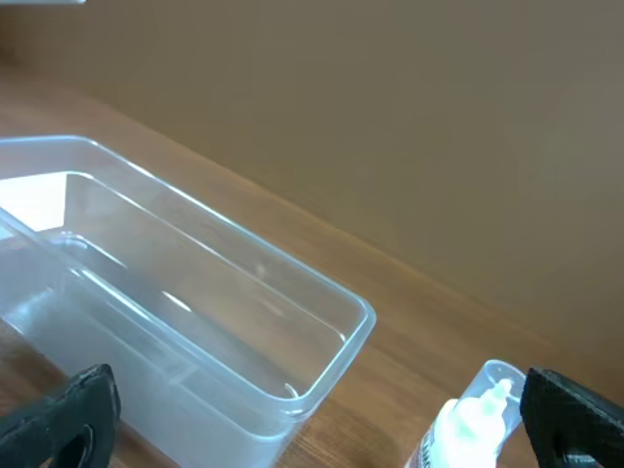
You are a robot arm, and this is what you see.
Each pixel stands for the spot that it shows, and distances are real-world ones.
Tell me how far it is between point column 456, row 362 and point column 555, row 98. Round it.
0.33 meters

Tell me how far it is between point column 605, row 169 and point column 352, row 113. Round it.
0.33 meters

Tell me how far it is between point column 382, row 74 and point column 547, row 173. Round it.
0.25 meters

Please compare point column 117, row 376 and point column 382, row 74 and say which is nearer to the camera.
point column 117, row 376

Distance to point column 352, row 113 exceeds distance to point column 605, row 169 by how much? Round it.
0.11 meters

